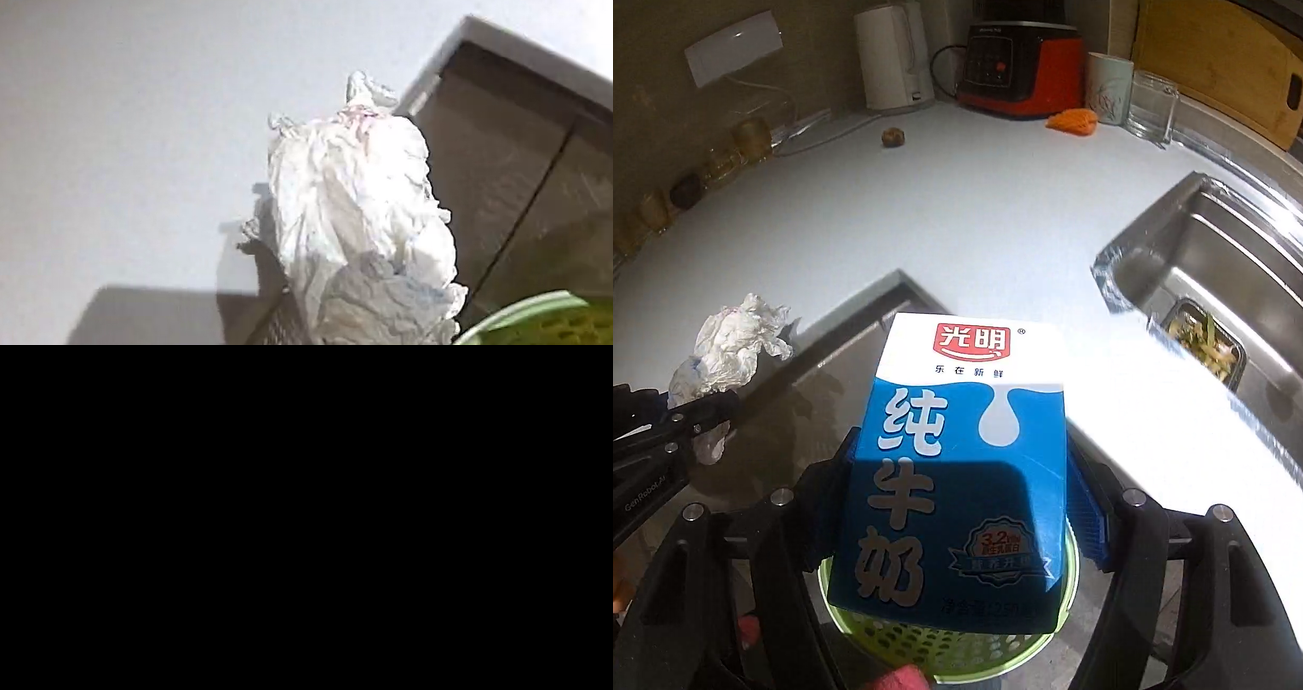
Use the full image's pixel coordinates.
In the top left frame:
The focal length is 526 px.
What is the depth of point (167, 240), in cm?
17.0
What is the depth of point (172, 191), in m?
0.180
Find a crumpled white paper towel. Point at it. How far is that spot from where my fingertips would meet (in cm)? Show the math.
Where the fingertips would meet: pixel (381, 337), depth ≈ 13.1 cm
Crumpled white paper towel: pixel (367, 234), depth ≈ 10.5 cm
Forward = object depth − fingertip depth = 10.5 − 13.1 = -2.6 cm
Right of the fingertips ≈ -0.3 cm
Down from the fingertips ≈ -2.8 cm
Straight-line distance = √(forward² + right² + down²) = √((-2.6)² + (-0.3)² + (-2.8)²) = 3.8 cm
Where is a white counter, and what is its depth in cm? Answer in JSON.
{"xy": [95, 33], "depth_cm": 22.0}
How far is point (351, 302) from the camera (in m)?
0.098
